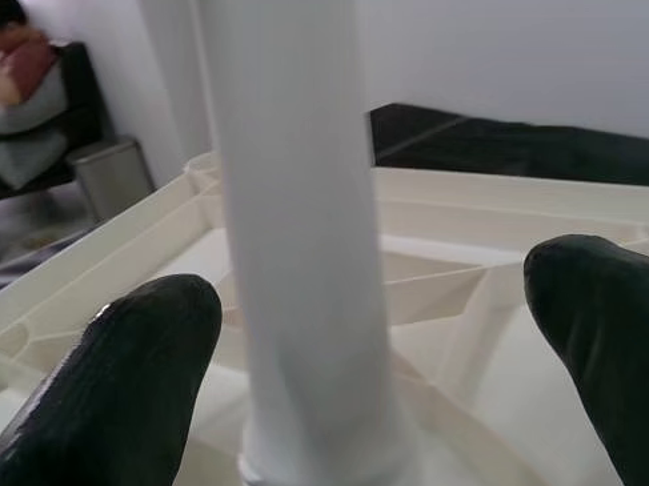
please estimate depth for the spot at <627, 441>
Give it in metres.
0.073 m
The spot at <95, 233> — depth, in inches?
13.2 in
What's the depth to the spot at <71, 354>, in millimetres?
69 mm
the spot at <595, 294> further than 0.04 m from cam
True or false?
true
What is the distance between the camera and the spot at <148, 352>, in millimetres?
74 mm
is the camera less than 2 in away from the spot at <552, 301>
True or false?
false
